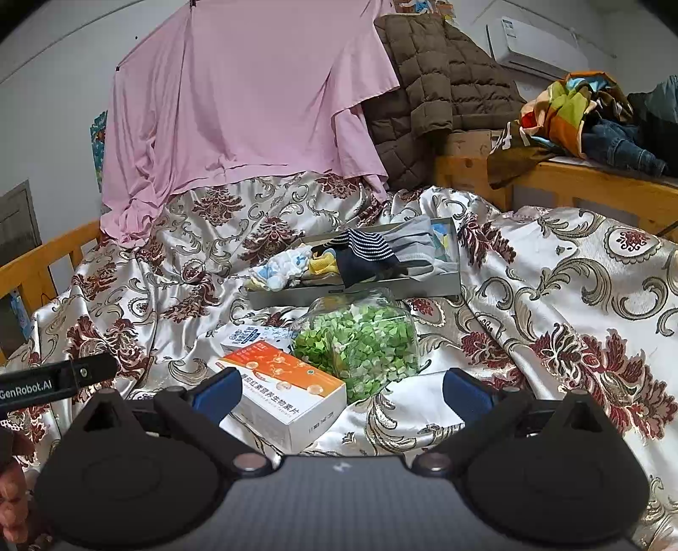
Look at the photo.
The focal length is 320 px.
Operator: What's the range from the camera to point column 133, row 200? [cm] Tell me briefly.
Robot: Maybe 94.4 cm.
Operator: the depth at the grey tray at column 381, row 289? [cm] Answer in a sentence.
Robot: The depth is 40.5 cm.
